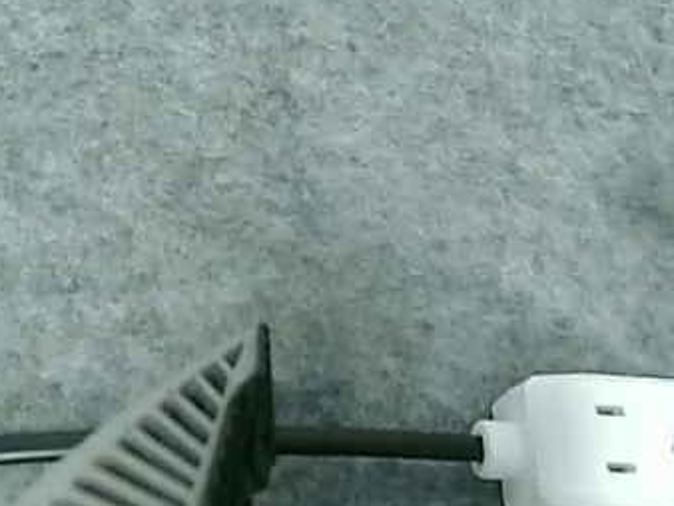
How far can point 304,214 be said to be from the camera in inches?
8.33

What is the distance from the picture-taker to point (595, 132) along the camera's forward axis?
253 millimetres

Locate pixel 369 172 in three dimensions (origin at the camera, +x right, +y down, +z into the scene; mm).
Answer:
(8, -20, 223)

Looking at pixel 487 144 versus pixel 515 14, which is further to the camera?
pixel 515 14

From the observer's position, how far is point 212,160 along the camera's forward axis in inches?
8.31

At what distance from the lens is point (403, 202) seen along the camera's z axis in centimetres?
22.2

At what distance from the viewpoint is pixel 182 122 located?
0.214 metres

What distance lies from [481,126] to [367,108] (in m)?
0.033

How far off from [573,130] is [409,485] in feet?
0.381

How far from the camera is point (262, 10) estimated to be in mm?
239

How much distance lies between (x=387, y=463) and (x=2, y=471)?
2.91 inches

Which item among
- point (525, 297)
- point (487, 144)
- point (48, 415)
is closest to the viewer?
point (48, 415)

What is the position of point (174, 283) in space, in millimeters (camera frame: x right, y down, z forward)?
(-35, 7, 194)

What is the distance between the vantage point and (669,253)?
9.41 inches

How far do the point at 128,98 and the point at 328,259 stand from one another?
0.200ft

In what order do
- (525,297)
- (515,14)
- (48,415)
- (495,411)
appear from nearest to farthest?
1. (48,415)
2. (495,411)
3. (525,297)
4. (515,14)

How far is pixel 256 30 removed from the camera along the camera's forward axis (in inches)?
9.24

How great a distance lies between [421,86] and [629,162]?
63 mm

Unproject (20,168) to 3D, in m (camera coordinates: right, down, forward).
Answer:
(-0.068, -0.018, 0.196)

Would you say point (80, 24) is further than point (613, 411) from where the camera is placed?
Yes

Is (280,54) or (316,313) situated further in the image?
(280,54)

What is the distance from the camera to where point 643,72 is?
0.273 m

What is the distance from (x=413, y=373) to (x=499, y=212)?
5.3 cm
